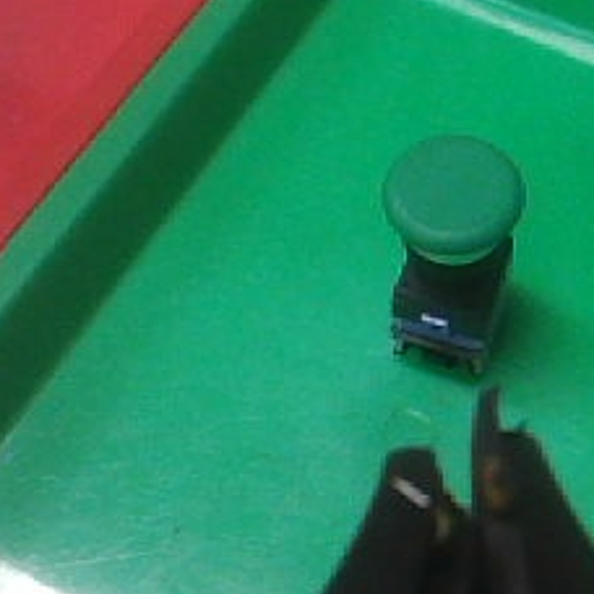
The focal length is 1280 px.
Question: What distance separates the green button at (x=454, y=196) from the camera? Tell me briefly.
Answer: The green button at (x=454, y=196) has a depth from the camera of 13.4 in.

